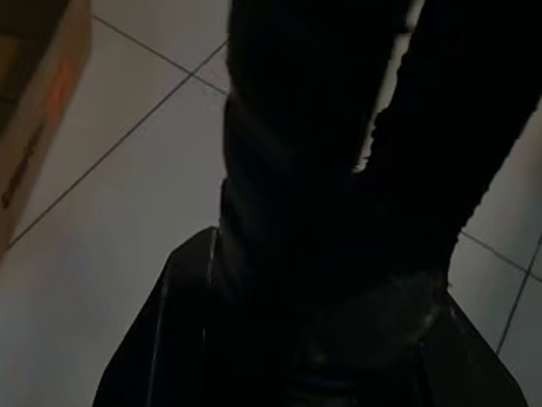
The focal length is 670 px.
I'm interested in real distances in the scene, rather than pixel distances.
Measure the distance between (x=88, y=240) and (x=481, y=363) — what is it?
0.796 m

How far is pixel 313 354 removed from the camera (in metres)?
0.068

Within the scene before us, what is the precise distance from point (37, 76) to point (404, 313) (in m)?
0.732

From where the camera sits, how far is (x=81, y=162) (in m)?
0.883

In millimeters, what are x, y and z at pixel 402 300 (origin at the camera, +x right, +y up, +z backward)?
(12, -9, -67)

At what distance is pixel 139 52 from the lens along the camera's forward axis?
39.58 inches

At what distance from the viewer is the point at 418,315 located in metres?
0.069

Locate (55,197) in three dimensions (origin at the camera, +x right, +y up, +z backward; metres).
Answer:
(-0.280, 0.008, -0.848)

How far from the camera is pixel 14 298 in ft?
2.548

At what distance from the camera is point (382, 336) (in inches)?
2.67

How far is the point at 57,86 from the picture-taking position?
82.6 cm

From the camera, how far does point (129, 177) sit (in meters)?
0.888

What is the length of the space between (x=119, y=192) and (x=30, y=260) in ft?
0.469

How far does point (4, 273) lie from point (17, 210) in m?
0.076

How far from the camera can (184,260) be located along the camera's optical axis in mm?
86

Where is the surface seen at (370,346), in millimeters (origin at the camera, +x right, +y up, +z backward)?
(10, -14, -68)
